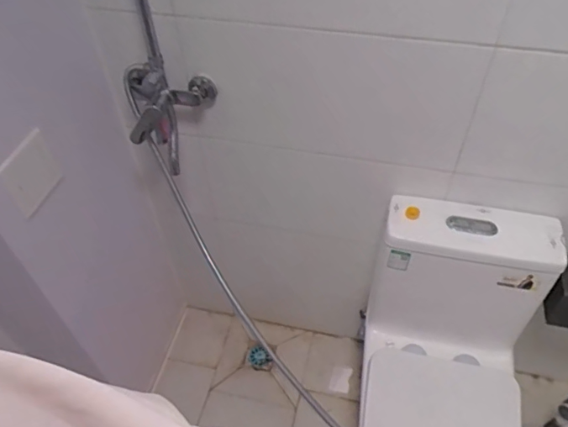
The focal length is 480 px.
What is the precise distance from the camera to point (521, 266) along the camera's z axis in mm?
1028

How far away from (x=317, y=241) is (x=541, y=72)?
2.379 ft

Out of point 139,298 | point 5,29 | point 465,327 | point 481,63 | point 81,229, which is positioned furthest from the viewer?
point 139,298

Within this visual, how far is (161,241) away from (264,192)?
1.173ft

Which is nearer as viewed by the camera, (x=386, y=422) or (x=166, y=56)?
(x=166, y=56)

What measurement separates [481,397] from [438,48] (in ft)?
2.745

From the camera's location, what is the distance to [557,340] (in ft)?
5.057

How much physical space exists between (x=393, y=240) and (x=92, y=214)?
2.646ft

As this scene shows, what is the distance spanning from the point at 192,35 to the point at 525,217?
81.7 centimetres

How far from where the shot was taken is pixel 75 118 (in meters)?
1.162

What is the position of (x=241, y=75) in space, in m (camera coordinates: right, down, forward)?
(-0.085, -0.277, 0.957)

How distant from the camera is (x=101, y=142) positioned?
3.905 ft

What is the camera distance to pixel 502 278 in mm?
1064

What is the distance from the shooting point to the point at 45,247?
4.381ft

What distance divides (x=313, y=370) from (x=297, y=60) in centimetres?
112.3

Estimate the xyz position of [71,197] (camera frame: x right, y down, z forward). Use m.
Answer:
(-0.570, -0.044, 1.280)

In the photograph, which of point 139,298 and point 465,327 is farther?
point 139,298

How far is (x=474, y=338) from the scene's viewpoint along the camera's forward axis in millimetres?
1210

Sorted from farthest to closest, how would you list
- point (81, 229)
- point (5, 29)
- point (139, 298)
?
point (139, 298)
point (81, 229)
point (5, 29)

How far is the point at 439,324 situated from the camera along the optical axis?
3.962 feet

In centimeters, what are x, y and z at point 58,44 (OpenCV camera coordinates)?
(-46.9, -35.2, 99.2)

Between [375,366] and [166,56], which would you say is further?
[375,366]

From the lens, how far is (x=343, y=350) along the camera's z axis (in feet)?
5.509
